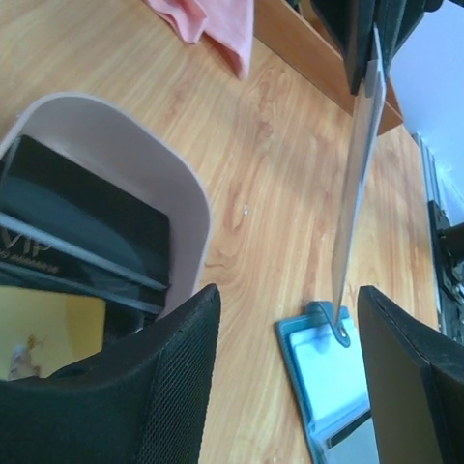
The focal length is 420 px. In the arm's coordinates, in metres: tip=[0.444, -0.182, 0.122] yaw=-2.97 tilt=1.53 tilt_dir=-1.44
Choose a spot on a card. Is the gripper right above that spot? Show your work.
Card: pixel (16, 333)
Spot straight below the gripper: (131, 360)
Gap right in the picture ≈ -0.060 m
Gap up in the picture ≈ -0.014 m (measured parallel to the ground, though from here the point appears above the landing spot)
Picture right, in the arm's axes = (cos(yaw), sin(yaw)) = (cos(-2.97), sin(-2.97)) = (-0.985, -0.171)
Picture up, in the arm's axes = (-sin(yaw), cos(yaw)) = (0.171, -0.985)
Move = gap right × picture right + gap up × picture up = -0.060 × (-0.985, -0.171) + (-0.014) × (0.171, -0.985) = (0.057, 0.024) m
Target = tip + move = (0.444, -0.182) + (0.057, 0.024) = (0.501, -0.158) m
Length of the move = √(0.057² + 0.024²) = 0.062 m
Lined up (within 0.02 m)? 0.062 ≥ 0.02, so no
